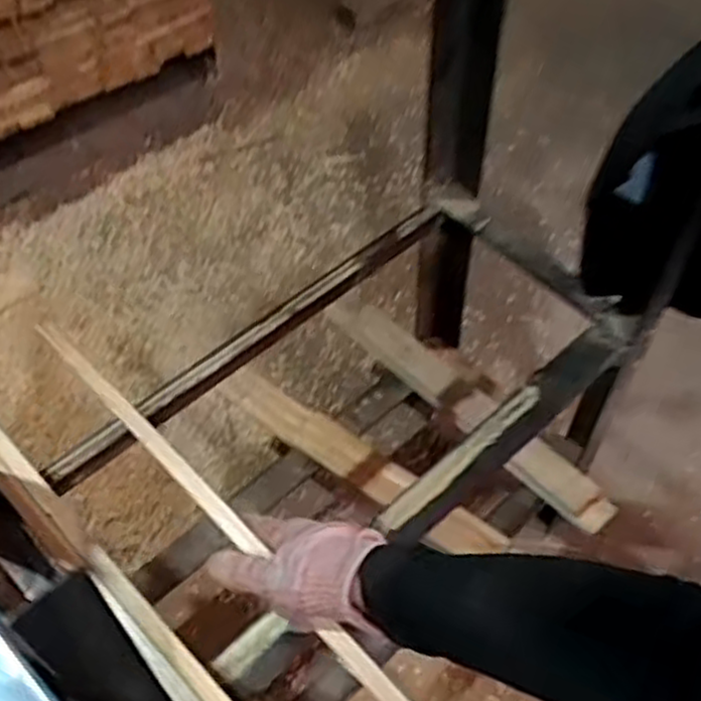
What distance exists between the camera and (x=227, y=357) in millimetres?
815

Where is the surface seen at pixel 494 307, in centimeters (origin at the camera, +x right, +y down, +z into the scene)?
(29.2, -8.7, 160.0)

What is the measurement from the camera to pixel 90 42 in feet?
5.02

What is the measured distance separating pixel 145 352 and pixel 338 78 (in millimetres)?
907

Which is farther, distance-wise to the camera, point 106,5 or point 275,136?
point 275,136

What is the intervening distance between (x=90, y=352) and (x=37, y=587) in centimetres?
79.0

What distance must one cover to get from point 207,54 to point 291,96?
244 millimetres

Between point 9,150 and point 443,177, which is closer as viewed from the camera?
point 443,177

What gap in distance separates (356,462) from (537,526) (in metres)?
0.32

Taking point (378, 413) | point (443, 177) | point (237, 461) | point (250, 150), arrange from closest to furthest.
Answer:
point (443, 177)
point (378, 413)
point (237, 461)
point (250, 150)

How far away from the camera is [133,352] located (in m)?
1.41

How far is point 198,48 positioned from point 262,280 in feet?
1.80

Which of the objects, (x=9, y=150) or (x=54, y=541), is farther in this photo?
(x=9, y=150)

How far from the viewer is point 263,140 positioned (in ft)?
5.94

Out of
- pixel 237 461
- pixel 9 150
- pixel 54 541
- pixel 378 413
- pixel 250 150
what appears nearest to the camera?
pixel 54 541

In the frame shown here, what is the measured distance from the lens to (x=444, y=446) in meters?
1.26

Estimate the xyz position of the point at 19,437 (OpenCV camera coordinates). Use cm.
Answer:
(-52.7, 14.0, 128.1)

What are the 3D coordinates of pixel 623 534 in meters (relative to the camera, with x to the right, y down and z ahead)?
(0.419, 0.281, 1.183)

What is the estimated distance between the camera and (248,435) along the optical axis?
1321 mm

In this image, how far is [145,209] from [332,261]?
0.39m

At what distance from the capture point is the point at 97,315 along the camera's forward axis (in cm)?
142.3

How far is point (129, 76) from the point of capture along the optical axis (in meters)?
1.60

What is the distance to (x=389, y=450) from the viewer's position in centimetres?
130.4
